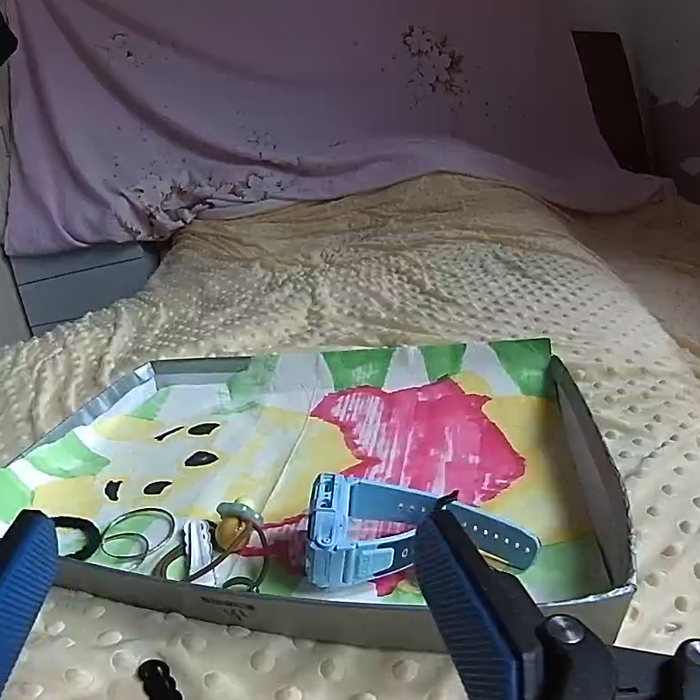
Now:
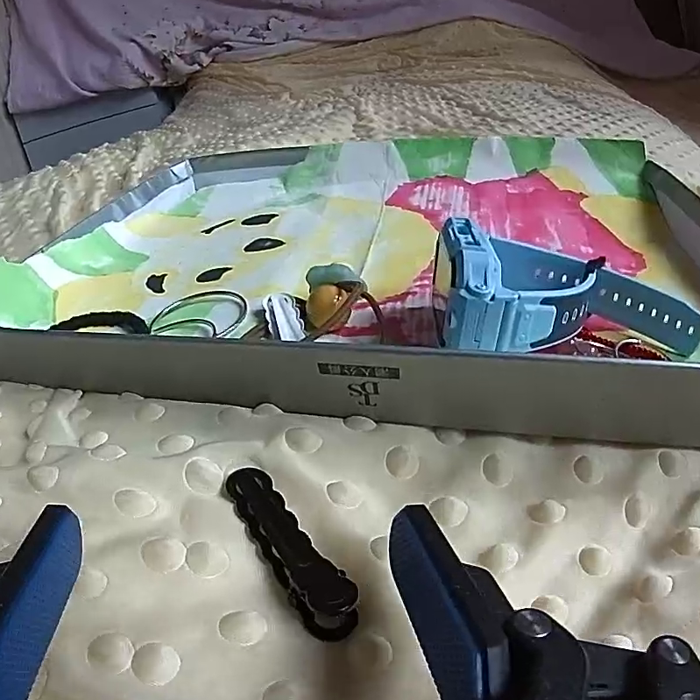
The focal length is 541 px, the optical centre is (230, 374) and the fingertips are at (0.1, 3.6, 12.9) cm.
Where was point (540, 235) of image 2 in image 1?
[437, 445]
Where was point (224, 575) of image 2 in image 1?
out of view
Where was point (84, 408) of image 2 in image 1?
[50, 600]
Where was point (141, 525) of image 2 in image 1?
[81, 693]
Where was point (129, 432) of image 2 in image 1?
[79, 625]
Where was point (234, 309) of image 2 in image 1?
[165, 526]
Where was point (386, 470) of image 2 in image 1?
[250, 666]
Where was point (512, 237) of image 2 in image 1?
[403, 457]
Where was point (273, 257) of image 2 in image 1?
[206, 473]
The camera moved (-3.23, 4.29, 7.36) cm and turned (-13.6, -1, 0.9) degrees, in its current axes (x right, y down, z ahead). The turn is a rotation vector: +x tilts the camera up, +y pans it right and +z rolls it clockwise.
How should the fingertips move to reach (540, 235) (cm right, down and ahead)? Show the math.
Match in image 1: (437, 445)
Lens distortion: too large to triangulate
Depth by eye: about 25.7 cm
Right of the camera: about 17.3 cm
Down from the camera: about -7.8 cm
From the fingertips = (right, down, depth) - fingertips = (17.3, -7.8, 25.7) - (0.1, 3.6, 12.9) = (17.2, -11.4, 12.8) cm
If I closed now, would that point be between the fingertips? no
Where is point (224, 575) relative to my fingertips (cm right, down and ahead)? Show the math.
Match in image 1: out of view, so can't triangulate
Depth by eye: about 13.0 cm
Right of the camera: about -0.2 cm
Down from the camera: about 5.1 cm
From the fingertips = (right, down, depth) - fingertips = (-0.2, 5.1, 13.0) - (0.1, 3.6, 12.9) = (-0.3, 1.5, 0.1) cm
If I closed now, would that point be between the fingertips? maybe
